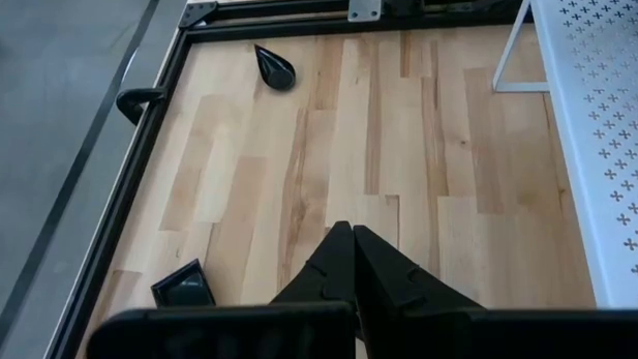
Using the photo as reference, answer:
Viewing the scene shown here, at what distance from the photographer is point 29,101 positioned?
1.934 m

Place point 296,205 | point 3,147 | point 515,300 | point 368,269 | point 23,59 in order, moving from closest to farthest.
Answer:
1. point 368,269
2. point 515,300
3. point 296,205
4. point 3,147
5. point 23,59

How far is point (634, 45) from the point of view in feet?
0.855

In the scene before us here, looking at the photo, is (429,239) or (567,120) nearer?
(567,120)

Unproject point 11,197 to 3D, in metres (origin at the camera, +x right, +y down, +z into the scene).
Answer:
(-1.500, 0.086, 1.647)

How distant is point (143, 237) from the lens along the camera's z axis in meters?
0.437

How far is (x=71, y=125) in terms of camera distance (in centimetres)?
179.3

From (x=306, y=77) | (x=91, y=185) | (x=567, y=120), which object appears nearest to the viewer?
(x=567, y=120)

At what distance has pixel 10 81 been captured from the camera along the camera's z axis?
2039 millimetres

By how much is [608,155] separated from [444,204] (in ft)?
0.581

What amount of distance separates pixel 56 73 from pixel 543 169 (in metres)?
2.520

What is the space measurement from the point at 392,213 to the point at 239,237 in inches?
7.42

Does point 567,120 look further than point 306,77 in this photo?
No

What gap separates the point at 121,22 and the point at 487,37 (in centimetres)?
234.8

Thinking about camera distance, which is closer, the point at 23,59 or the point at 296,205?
the point at 296,205

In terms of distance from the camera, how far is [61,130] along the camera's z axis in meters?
1.791

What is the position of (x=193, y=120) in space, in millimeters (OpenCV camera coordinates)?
(-190, -89, 510)

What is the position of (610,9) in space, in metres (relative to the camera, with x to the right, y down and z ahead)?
(0.248, -0.144, 0.278)

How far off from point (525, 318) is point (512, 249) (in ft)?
1.224

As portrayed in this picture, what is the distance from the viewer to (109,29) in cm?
210.7

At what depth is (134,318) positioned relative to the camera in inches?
1.40

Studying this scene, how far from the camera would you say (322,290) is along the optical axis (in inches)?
2.51

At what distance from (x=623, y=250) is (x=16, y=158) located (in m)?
2.357
